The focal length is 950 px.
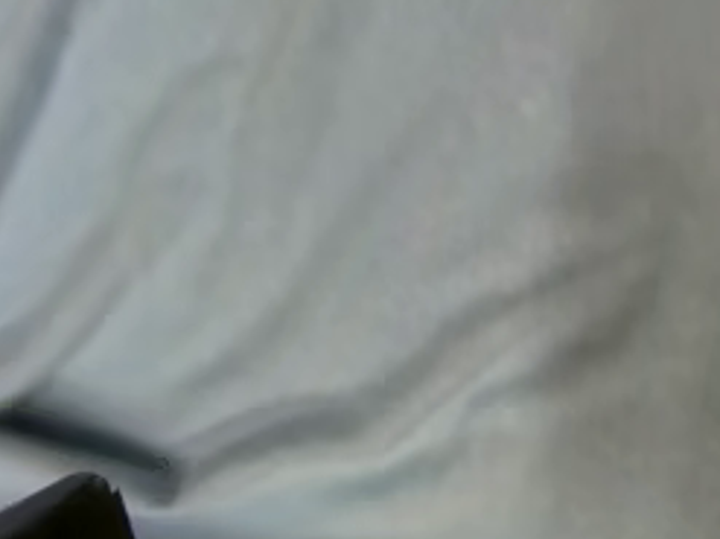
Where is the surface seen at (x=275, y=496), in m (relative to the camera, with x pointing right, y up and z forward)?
(-0.020, -0.060, 0.268)

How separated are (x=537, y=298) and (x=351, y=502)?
0.08 m

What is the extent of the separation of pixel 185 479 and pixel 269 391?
41 mm

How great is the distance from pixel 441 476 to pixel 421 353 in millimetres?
33

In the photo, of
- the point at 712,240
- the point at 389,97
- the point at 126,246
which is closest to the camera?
the point at 712,240

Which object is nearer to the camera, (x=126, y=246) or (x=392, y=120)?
(x=392, y=120)

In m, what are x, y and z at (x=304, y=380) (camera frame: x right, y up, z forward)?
(-0.012, -0.028, 0.252)

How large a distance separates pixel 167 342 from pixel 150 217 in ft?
0.11

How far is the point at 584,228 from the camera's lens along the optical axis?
207 mm

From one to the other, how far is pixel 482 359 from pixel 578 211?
1.77 inches

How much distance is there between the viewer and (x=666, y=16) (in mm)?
184

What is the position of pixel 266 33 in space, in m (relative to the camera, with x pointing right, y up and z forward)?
(-0.021, 0.055, 0.224)

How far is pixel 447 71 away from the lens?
0.684 ft

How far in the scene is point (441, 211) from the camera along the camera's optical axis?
8.66 inches

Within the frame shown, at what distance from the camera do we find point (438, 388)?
23.6 cm

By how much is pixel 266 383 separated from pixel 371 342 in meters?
0.03

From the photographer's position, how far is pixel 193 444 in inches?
10.76

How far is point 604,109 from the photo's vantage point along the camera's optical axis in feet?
0.64

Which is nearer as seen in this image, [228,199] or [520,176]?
[520,176]

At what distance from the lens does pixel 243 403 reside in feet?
0.86

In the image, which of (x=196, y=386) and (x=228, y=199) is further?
(x=196, y=386)

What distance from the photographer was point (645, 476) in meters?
0.22

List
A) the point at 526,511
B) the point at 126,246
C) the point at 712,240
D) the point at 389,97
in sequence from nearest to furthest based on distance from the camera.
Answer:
1. the point at 712,240
2. the point at 389,97
3. the point at 526,511
4. the point at 126,246
